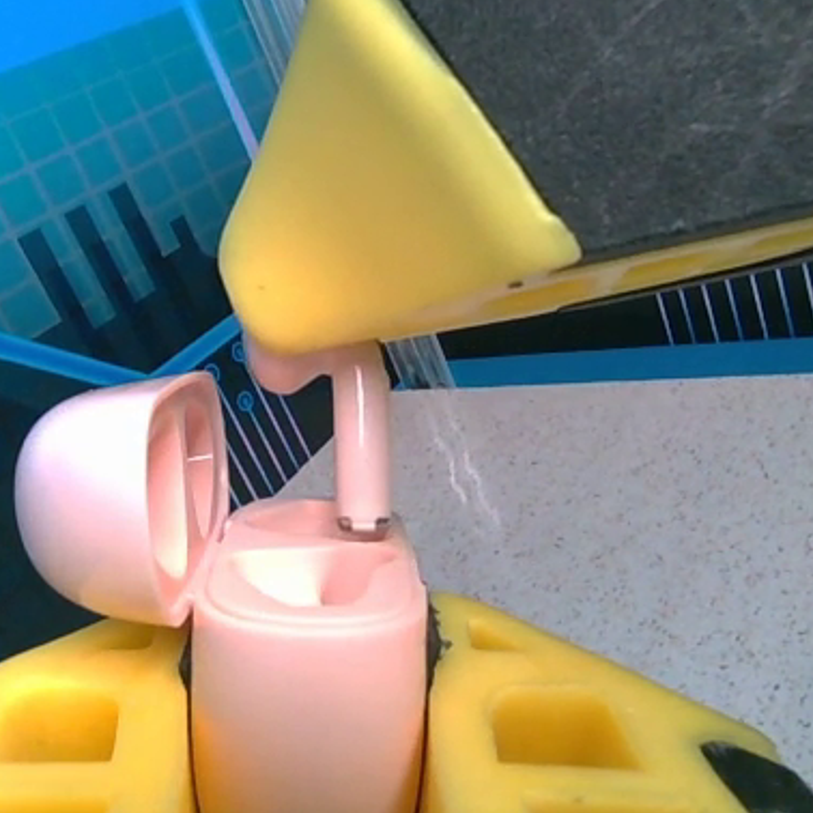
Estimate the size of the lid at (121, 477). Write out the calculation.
Physical span: about 2.0 cm
Edges: (121, 388), (121, 618)
Span in the image = 618 - 388 = 230 px
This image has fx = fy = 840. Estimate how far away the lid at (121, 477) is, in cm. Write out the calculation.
Distance from the camera = focal length * physical span / span in the image = 840 * 2.0 / 230 = 7.3 cm
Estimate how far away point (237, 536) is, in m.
0.08
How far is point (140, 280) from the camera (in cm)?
66.0
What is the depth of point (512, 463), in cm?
62.6
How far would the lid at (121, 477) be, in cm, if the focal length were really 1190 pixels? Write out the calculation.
Distance from the camera = focal length * physical span / span in the image = 1190 * 2.0 / 230 = 10.3 cm
